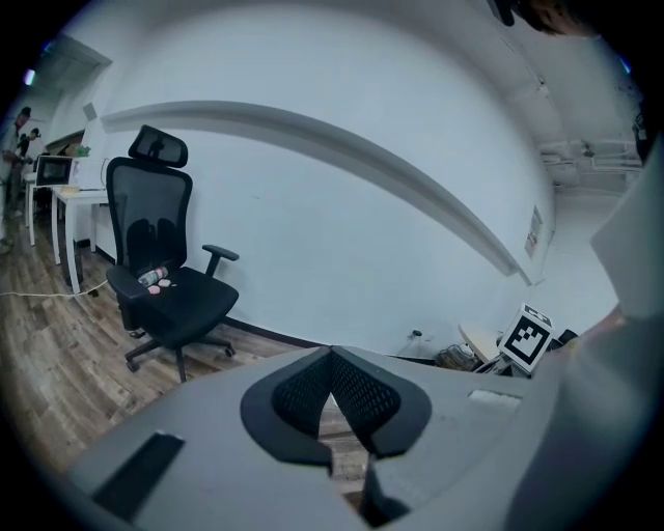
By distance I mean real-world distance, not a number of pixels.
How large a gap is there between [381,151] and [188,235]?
1.37 metres

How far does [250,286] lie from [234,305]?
0.22 meters

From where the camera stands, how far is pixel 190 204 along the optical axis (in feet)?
2.67

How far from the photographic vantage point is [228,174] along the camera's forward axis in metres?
0.80

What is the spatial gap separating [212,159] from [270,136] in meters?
0.41

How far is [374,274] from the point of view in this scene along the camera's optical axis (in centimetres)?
108.5

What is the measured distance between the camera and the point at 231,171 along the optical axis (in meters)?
0.79

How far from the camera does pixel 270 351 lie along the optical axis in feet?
3.44

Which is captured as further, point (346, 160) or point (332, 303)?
point (332, 303)

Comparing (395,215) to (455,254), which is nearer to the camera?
(395,215)

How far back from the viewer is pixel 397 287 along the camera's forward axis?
1.14 metres

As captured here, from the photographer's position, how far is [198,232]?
880mm

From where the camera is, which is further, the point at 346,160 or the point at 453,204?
the point at 453,204

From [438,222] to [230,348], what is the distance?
5.581 ft

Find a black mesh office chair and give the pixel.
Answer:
(166, 279)

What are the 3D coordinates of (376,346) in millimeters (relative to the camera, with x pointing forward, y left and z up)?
(1316, -407, -725)

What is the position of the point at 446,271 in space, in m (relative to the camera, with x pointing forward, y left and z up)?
(1.145, -0.967, -0.028)

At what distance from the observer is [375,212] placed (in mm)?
953
